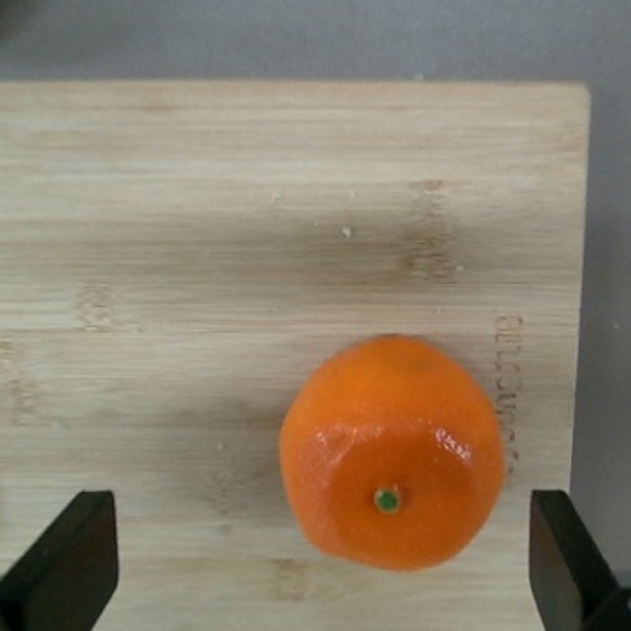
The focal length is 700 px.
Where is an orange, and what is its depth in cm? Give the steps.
Location: (395, 452)
Edge pixels: (340, 353), (444, 560)
Span in pixels = √((444 - 340)² + (560 - 353)²) = 232 px
Physical span ≈ 7.2 cm
Distance = focal length · physical span / span in pixels = 700 · 7.2 / 232 = 21.7 cm
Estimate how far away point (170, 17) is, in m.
0.25
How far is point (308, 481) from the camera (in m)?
0.21
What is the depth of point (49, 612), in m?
0.12
